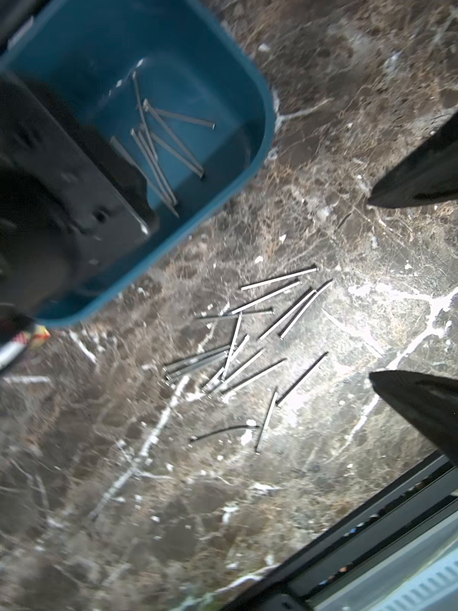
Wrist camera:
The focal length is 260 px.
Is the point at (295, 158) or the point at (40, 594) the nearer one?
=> the point at (295, 158)
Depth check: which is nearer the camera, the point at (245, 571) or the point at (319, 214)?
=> the point at (319, 214)
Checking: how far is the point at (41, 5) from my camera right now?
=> approximately 17.1 cm
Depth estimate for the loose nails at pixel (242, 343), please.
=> approximately 25.9 cm
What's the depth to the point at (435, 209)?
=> approximately 22.2 cm
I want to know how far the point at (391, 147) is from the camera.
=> approximately 21.6 cm
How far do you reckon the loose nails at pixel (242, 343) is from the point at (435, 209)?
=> approximately 20.5 cm
